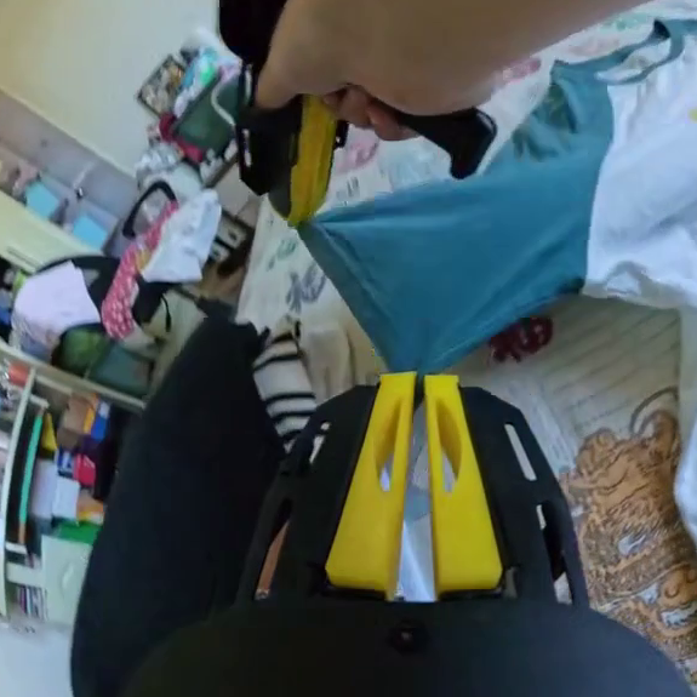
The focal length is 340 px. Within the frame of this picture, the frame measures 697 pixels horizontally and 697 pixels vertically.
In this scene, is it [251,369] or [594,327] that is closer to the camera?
[594,327]

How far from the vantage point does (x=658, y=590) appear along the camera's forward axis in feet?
0.345

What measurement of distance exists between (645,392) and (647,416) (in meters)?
0.016

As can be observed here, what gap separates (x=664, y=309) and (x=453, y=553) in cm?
22.4

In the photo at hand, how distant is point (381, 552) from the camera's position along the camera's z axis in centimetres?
6.3

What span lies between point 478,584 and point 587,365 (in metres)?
0.195

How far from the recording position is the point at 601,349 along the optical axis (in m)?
0.186

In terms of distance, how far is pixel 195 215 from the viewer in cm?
115.8

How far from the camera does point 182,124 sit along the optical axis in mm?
1586

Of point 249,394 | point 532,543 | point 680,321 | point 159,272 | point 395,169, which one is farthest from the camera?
point 159,272

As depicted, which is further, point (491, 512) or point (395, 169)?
point (395, 169)

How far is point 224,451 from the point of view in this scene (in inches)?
9.49

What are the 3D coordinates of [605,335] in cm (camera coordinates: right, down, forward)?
(17.1, -1.1, 18.7)

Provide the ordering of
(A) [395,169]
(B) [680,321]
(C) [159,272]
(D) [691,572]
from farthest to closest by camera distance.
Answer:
(C) [159,272] → (A) [395,169] → (B) [680,321] → (D) [691,572]

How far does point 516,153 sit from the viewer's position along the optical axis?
0.294 m

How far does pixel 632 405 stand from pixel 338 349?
27.2 cm

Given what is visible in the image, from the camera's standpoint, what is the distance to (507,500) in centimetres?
6.8

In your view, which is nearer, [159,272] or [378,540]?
[378,540]

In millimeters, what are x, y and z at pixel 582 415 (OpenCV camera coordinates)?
(149, 42, 182)

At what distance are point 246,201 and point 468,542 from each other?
1.981 meters

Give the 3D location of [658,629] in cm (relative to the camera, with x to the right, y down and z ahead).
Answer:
(16.2, 15.9, 9.3)

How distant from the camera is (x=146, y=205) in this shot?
58.83 inches

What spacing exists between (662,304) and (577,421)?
0.098 metres
